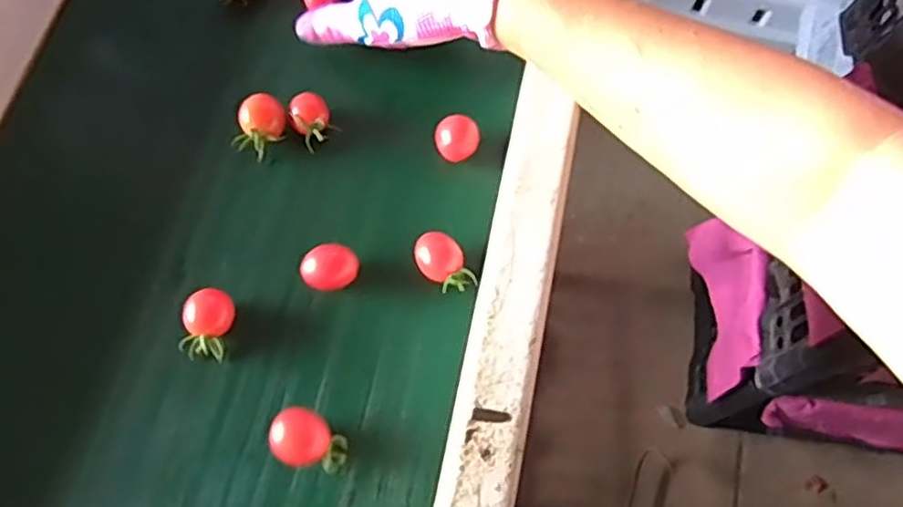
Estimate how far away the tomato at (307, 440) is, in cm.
36.2
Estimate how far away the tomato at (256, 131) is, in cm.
42.4
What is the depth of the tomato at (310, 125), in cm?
42.8
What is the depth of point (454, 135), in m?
0.42
